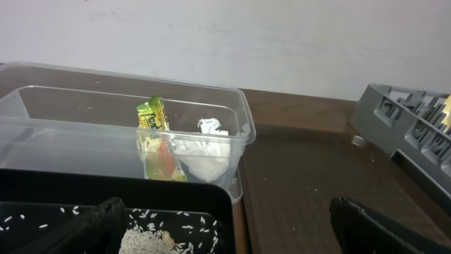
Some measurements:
Check the distance from my fingertips to the dark brown serving tray at column 306, row 166. Answer: 318 millimetres
Are my finger tips less than 600 millimetres off from the black tray at column 36, row 192? Answer: Yes
